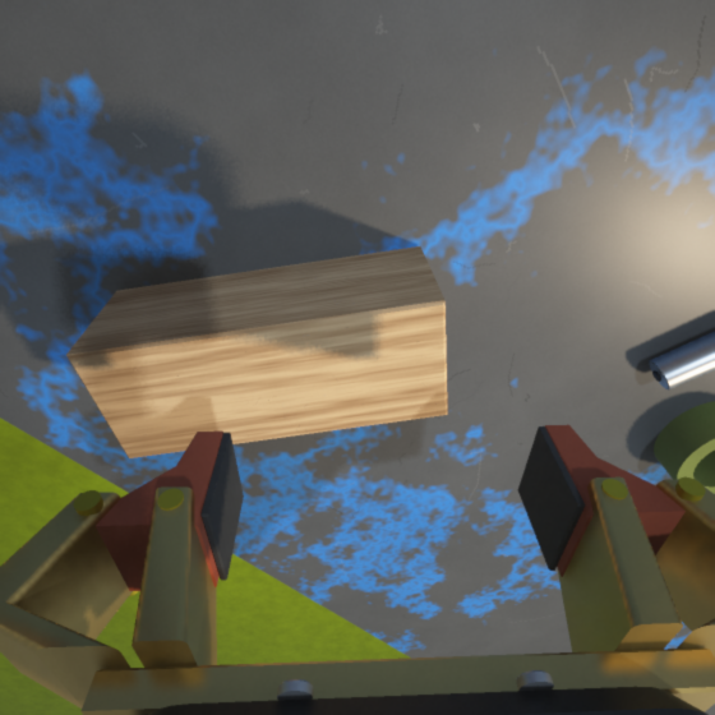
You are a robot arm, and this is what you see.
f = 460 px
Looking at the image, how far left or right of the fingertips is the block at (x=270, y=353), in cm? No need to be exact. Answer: Close to 3cm to the left.
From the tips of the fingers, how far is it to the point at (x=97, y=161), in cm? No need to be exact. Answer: About 13cm straight-line.
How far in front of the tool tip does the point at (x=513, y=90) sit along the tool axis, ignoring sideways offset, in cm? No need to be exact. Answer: I'd say 8cm.
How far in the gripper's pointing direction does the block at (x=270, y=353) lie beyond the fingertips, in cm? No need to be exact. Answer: 4cm more.
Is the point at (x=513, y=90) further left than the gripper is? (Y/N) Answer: N
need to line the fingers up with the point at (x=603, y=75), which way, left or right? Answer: My answer: right.
